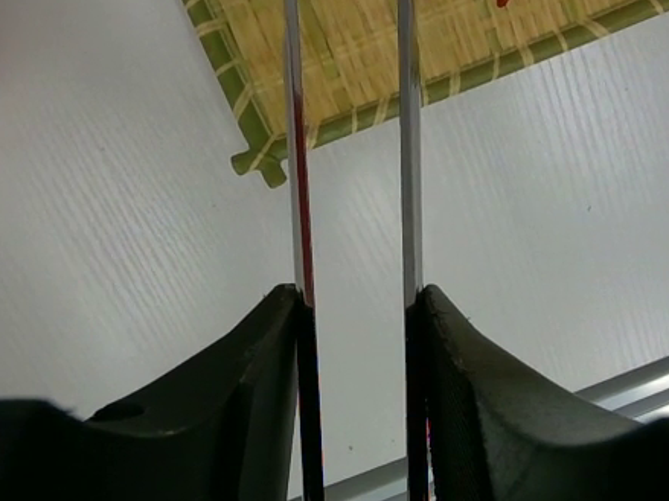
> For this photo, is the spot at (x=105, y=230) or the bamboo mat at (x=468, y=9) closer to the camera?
the bamboo mat at (x=468, y=9)
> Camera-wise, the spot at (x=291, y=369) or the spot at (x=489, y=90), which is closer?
the spot at (x=291, y=369)
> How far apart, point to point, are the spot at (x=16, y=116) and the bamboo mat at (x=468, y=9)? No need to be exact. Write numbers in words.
twenty centimetres
